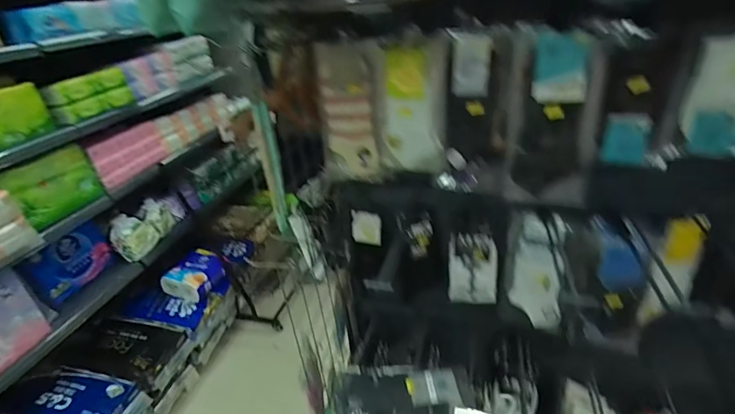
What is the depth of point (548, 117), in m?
0.564
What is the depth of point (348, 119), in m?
0.684
